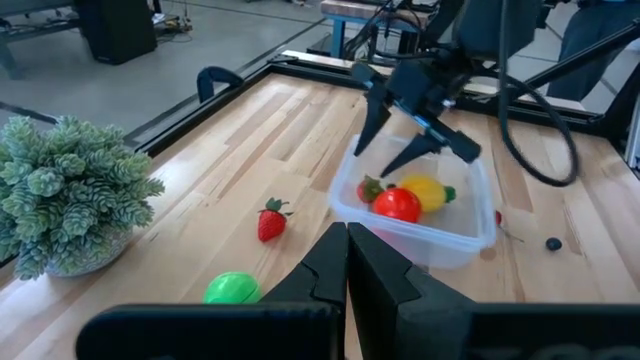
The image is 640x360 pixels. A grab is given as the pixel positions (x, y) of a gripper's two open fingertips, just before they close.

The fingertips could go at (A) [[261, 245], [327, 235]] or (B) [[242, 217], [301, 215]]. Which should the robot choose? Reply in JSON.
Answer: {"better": "B", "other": "misses"}

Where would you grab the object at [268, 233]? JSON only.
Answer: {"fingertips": [[249, 225], [293, 220]]}

